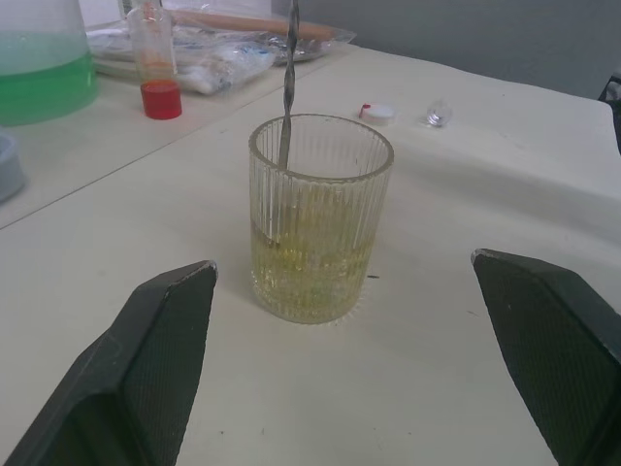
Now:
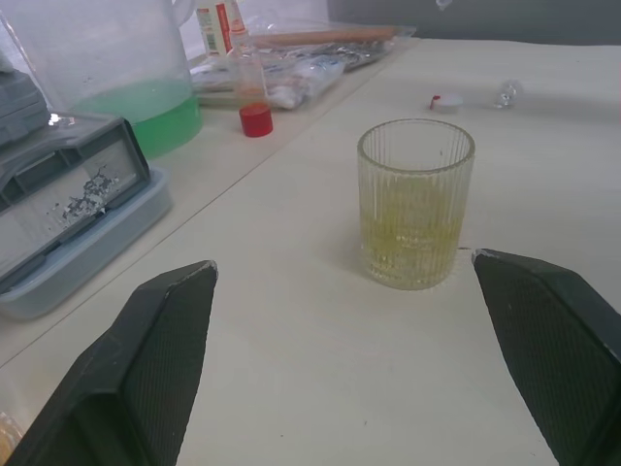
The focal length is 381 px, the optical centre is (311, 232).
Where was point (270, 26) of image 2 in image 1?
[204, 6]
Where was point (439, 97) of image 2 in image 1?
[369, 106]
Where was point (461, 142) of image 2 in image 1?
[379, 149]
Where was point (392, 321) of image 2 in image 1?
[277, 364]
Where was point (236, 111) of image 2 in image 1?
[138, 85]
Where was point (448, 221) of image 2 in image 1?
[358, 245]
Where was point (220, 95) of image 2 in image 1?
[125, 65]
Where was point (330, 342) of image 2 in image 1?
hidden
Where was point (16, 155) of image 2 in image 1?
out of view
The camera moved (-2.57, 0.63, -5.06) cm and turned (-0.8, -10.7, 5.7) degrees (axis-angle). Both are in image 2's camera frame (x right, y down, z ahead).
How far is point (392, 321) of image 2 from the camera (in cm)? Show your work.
In image 1: (277, 364)
Lens distortion: small
With the camera's turn undone = (277, 364) rotated by (0.8, 10.7, -5.7) degrees = (361, 358)
Shift in y = 358 − 321 = 37 px
Pixels from centre = 358 − 232 = 126 px
Depth = (focal length × move down − pixels from centre × move ahead) / shift = (381 × 0.63 − 126 × (-5.06)) / 37 = (240.03 − (-637.56)) / 37 = 877.59 / 37 = 23.7 cm
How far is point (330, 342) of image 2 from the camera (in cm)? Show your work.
In image 1: hidden, so can't triangulate
Estimated depth ≈ 23.0 cm
